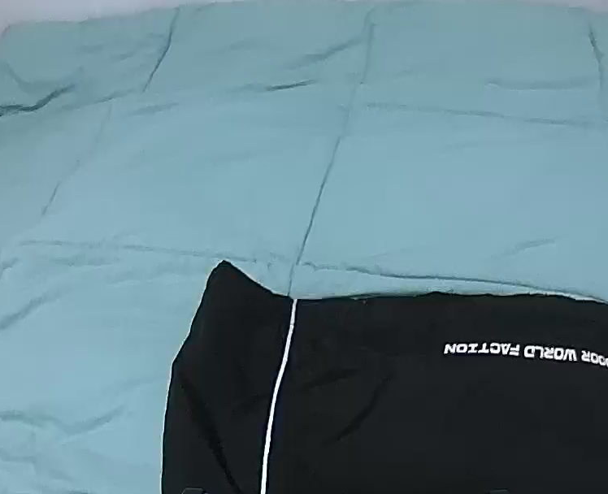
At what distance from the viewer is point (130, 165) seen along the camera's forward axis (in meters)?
0.67

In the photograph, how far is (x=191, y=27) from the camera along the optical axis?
913 mm

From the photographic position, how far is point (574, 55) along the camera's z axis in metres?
0.69

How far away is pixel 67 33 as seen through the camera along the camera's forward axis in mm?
947

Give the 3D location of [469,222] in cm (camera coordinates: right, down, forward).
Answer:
(17.5, -3.1, 51.8)

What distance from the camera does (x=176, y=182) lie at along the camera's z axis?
62.2cm

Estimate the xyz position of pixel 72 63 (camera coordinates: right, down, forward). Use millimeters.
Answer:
(-473, -400, 910)

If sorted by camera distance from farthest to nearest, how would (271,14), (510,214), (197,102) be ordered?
(271,14) → (197,102) → (510,214)

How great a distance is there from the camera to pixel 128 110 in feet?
2.54

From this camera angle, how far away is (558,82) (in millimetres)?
678

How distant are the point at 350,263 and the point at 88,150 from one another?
0.47 meters

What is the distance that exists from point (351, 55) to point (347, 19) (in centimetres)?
11.3

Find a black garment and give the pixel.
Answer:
(487, 480)

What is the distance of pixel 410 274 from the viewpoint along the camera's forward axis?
1.570 ft

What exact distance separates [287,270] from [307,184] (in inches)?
5.26

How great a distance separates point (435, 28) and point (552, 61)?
20.2cm

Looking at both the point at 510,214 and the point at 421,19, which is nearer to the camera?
the point at 510,214

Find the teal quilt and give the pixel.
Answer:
(116, 298)

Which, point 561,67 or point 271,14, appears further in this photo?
point 271,14
